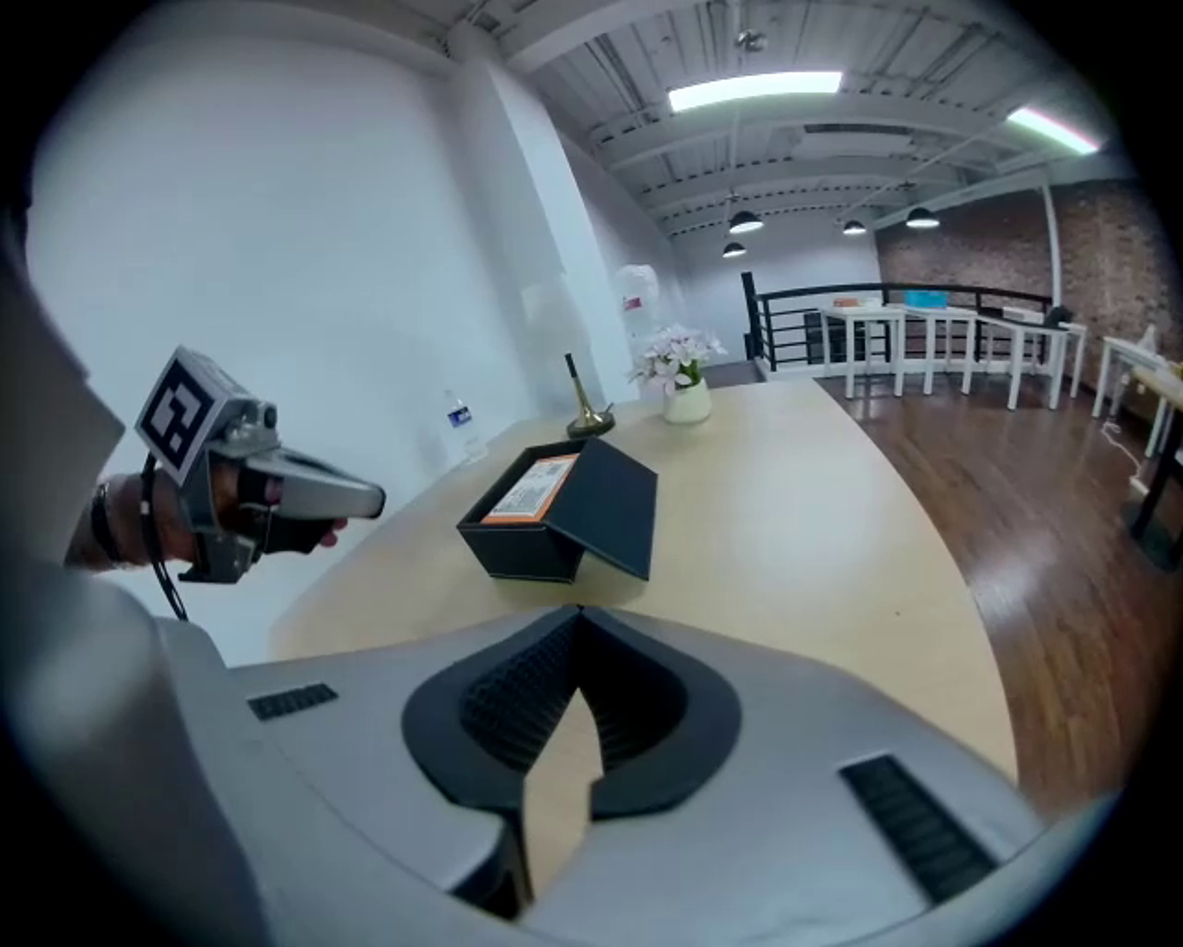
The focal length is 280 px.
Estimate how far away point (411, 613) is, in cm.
31.9
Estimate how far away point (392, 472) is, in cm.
66.3
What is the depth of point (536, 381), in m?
1.235
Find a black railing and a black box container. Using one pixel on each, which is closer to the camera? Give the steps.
Black railing: at (816, 354), depth ≈ 292.5 cm
Black box container: at (601, 511), depth ≈ 31.0 cm
Compare the depths: 31.0 < 292.5
Answer: black box container
